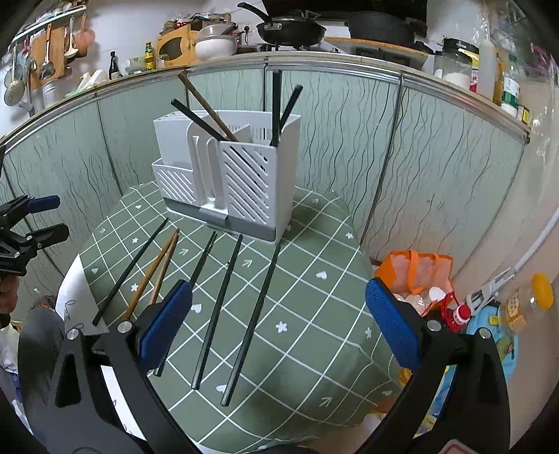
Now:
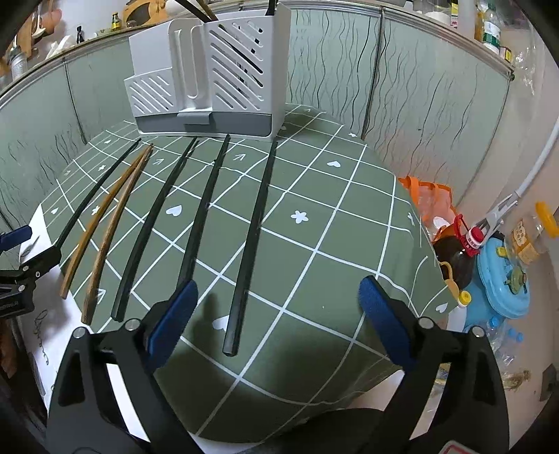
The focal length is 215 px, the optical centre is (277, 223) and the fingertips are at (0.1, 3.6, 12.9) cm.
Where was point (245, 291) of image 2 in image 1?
[238, 372]
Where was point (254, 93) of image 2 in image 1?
[262, 210]
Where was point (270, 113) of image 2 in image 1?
[275, 227]
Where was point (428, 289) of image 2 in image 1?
[370, 385]
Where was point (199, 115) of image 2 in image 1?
[217, 215]
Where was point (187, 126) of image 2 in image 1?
[207, 221]
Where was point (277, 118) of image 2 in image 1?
[283, 222]
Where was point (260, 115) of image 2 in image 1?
[266, 227]
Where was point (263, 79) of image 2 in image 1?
[269, 201]
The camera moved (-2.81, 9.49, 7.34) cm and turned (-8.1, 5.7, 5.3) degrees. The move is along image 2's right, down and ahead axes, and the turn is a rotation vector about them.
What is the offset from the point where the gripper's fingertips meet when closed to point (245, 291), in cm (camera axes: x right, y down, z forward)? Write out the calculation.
In image 1: (238, 372)
Lens distortion: too large to triangulate
Depth by eye ≈ 13.3 cm
Right of the camera = (x - centre x) × depth / focal length = (245 - 277) × 13.3 / 215 = -2.0 cm
Down from the camera = (y - centre y) × depth / focal length = (291 - 223) × 13.3 / 215 = 4.2 cm
From the fingertips = (right, down, depth) - fingertips = (-2.0, 4.2, 13.3) - (0.1, 3.6, 12.9) = (-2.1, 0.6, 0.4) cm
Between the fingers? maybe
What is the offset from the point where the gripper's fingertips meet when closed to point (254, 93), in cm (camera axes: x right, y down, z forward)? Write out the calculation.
In image 1: (262, 210)
Lens distortion: too large to triangulate
Depth by eye ≈ 21.8 cm
Right of the camera ≈ -2.7 cm
Down from the camera ≈ -15.3 cm
From the fingertips = (right, down, depth) - fingertips = (-2.7, -15.3, 21.8) - (0.1, 3.6, 12.9) = (-2.8, -18.9, 8.9) cm
Between the fingers? no
